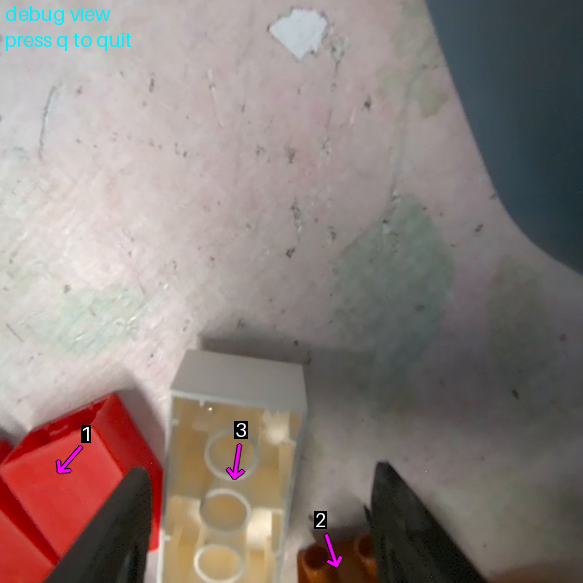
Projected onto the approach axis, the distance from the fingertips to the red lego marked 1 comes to 1 centimetre.
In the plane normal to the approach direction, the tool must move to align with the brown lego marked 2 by 3 centimetres to the right and 4 centimetres down.
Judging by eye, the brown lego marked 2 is 12 centimetres from the camera.
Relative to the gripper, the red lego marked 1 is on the left.
